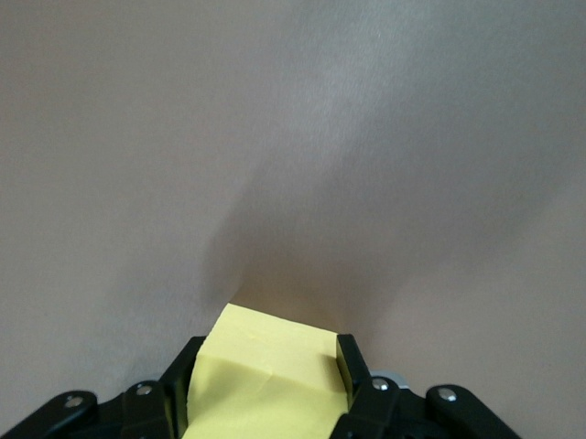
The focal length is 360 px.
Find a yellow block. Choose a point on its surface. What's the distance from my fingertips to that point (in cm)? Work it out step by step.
Where the fingertips would meet: pixel (271, 349), depth ≈ 16.4 cm
Yellow block: pixel (267, 381), depth ≈ 12.5 cm
Forward = object depth − fingertip depth = 12.5 − 16.4 = -3.9 cm
Right of the fingertips ≈ 0.1 cm
Down from the fingertips ≈ -0.3 cm
Total distance = √(forward² + right² + down²) = √((-3.9)² + 0.1² + (-0.3)²) = 3.9 cm
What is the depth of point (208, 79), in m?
0.18
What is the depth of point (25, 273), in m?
0.18
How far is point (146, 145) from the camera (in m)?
0.18
